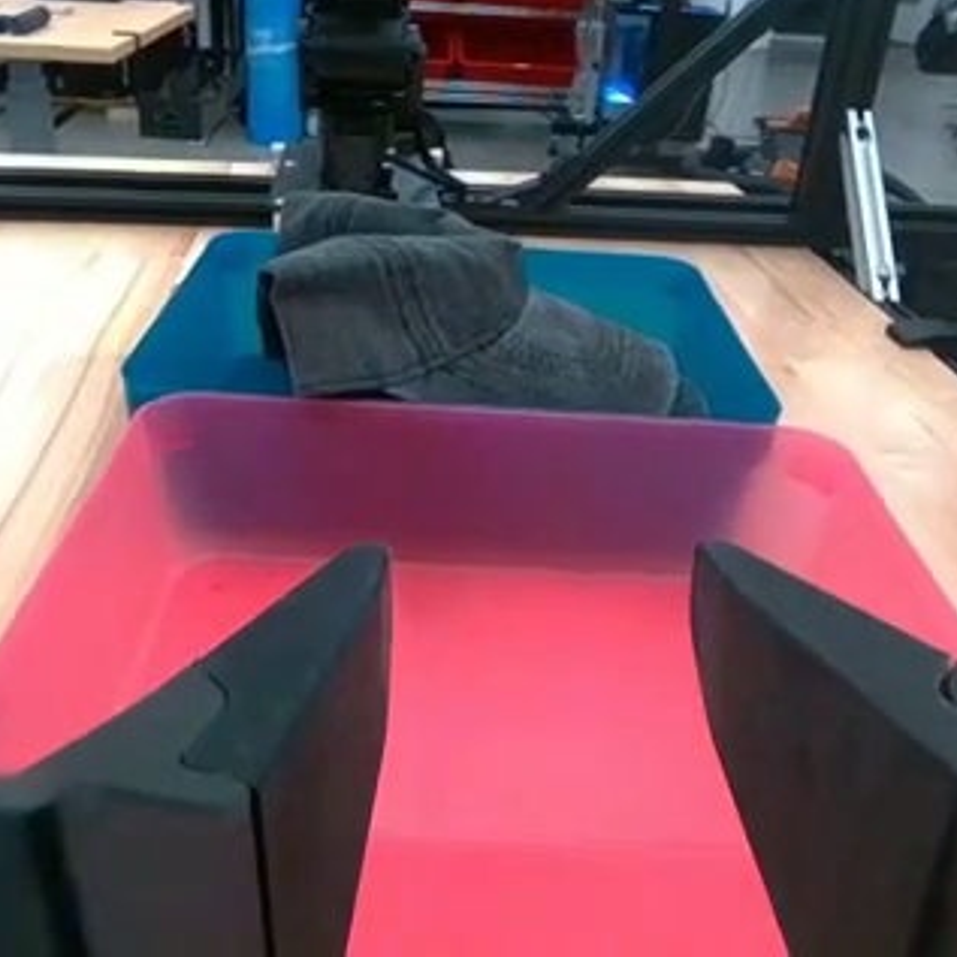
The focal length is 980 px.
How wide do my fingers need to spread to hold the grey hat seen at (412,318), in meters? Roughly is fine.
Probably around 0.07 m.
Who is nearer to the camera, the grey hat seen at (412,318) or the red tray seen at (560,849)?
It looks like the red tray is nearer.
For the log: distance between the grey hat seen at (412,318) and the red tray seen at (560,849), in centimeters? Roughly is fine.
Close to 18 cm.
